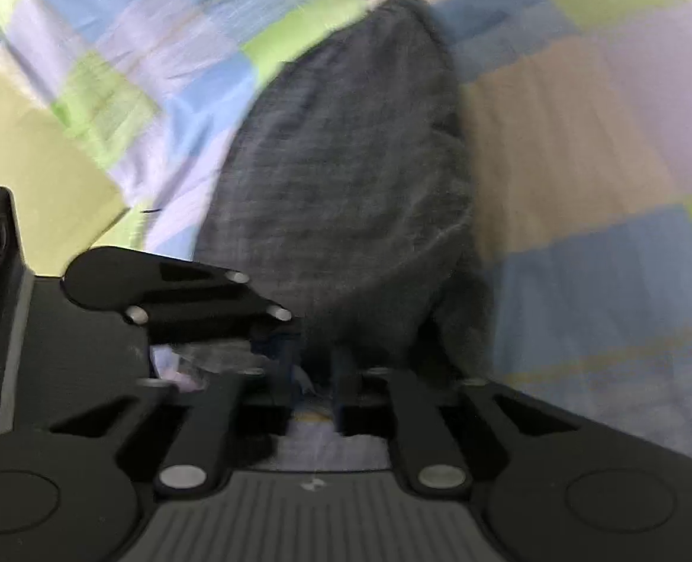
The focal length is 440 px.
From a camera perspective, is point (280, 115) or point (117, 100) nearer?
point (280, 115)

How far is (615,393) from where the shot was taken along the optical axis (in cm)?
16.6

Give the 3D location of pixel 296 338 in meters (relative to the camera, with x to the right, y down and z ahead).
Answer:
(-0.023, 0.028, 0.212)

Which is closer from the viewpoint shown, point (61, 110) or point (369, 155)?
point (369, 155)

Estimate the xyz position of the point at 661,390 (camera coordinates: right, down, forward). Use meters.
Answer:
(0.139, 0.051, 0.153)

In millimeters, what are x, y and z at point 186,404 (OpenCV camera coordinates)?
(-31, 25, 80)

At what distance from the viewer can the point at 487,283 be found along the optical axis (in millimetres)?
228

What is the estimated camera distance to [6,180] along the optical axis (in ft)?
2.26

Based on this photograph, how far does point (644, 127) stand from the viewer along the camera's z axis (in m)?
0.21

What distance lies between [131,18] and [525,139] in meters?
0.53

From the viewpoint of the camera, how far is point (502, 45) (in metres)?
0.29

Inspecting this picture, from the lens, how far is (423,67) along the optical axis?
0.31 meters

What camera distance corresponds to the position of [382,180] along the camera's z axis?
29.8 cm

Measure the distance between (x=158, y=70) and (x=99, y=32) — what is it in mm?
110

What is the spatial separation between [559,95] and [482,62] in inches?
2.88

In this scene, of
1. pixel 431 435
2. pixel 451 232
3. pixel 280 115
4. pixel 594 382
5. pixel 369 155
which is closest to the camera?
pixel 431 435

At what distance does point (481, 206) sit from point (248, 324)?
0.15 m

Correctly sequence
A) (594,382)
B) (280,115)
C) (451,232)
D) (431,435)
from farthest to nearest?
1. (280,115)
2. (451,232)
3. (594,382)
4. (431,435)

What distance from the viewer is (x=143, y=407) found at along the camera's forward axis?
73 millimetres

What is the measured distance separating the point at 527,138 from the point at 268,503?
26.2 centimetres

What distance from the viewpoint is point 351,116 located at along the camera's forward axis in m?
0.34

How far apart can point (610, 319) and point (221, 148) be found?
47.6 cm

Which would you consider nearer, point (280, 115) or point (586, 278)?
point (586, 278)
